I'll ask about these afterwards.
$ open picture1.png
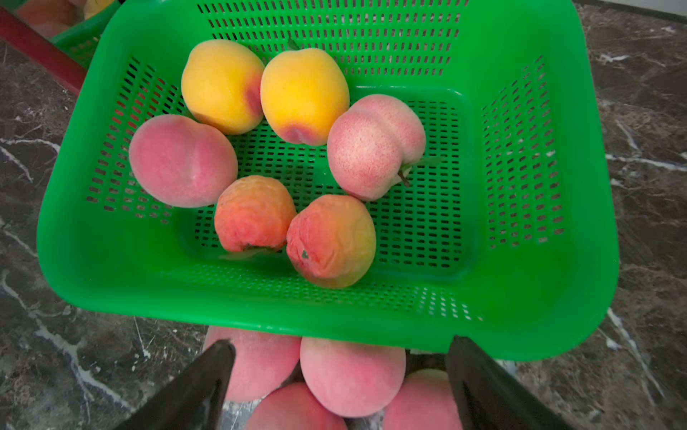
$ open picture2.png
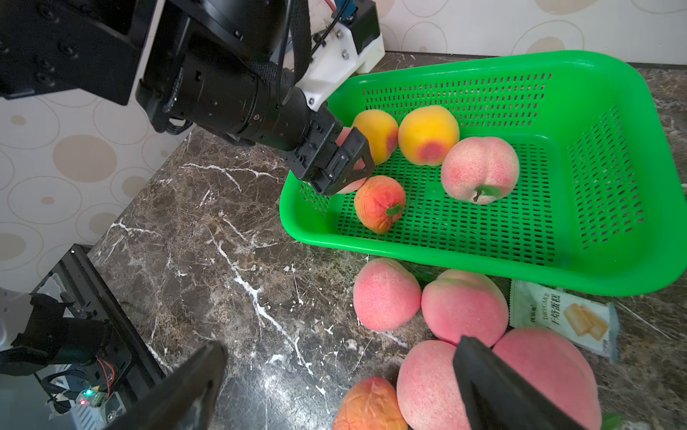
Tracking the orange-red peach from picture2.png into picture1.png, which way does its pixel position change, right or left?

Left

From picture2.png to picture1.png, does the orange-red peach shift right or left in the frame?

Left

